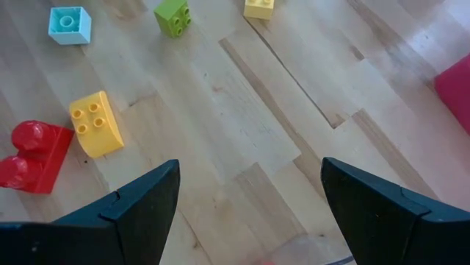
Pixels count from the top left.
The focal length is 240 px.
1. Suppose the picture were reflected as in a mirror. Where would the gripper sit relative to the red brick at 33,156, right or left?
Left
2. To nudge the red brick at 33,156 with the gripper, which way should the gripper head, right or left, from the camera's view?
Left
